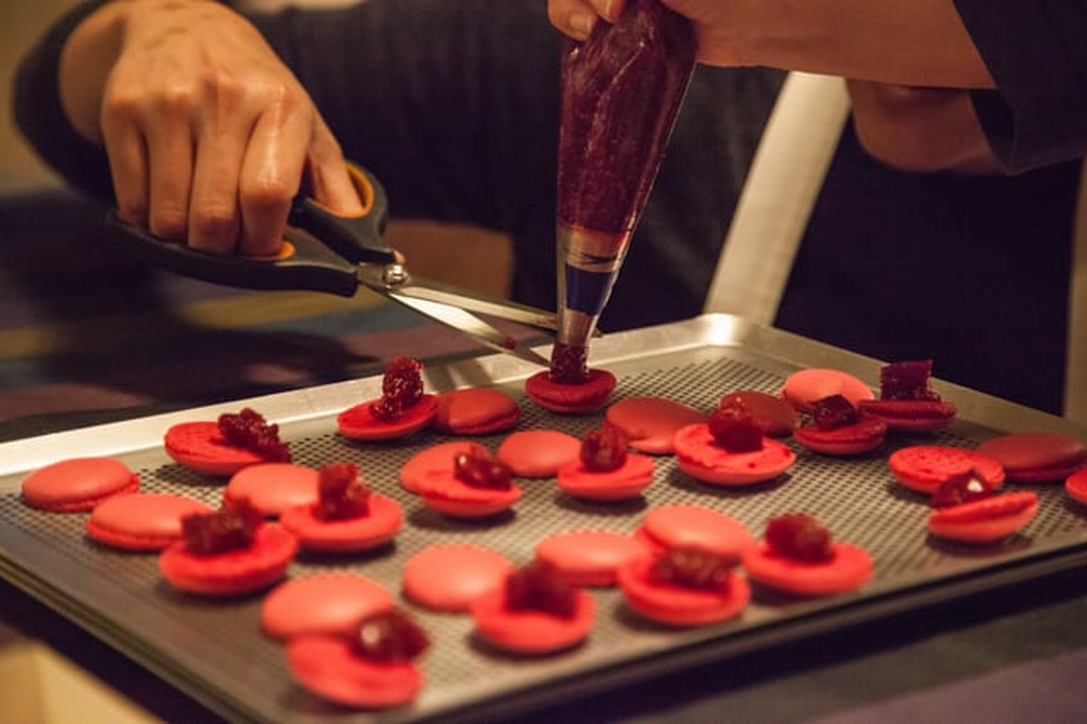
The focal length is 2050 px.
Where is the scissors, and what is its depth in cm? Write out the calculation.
Location: (345, 265)
Opposite edges: (111, 214), (556, 316)
Size in pixels = sqrt((556 - 111)^2 + (316 - 214)^2) = 457 px
Actual size ≈ 19.6 cm
Distance from the camera = focal length * actual size / size in pixels = 2050 * 19.6 / 457 = 87.9 cm
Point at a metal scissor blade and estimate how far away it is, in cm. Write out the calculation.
Location: (450, 296)
Opposite edges: (359, 272), (557, 323)
Size in pixels = sqrt((557 - 359)^2 + (323 - 272)^2) = 204 px
Actual size ≈ 8.8 cm
Distance from the camera = focal length * actual size / size in pixels = 2050 * 8.8 / 204 = 88.4 cm
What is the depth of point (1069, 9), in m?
0.722
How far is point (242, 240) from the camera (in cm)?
88.5
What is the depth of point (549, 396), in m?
0.822
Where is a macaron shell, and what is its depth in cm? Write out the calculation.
Location: (231, 565)
Opposite edges: (163, 575), (296, 551)
Size in pixels = sqrt((296 - 163)^2 + (575 - 551)^2) = 135 px
Actual size ≈ 4.3 cm
Distance from the camera = focal length * actual size / size in pixels = 2050 * 4.3 / 135 = 65.3 cm
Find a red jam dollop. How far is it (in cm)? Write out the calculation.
Location: (692, 568)
Opposite edges: (649, 568), (731, 570)
Size in pixels = sqrt((731 - 649)^2 + (570 - 568)^2) = 82 px
Actual size ≈ 2.5 cm
Distance from the camera = focal length * actual size / size in pixels = 2050 * 2.5 / 82 = 62.5 cm
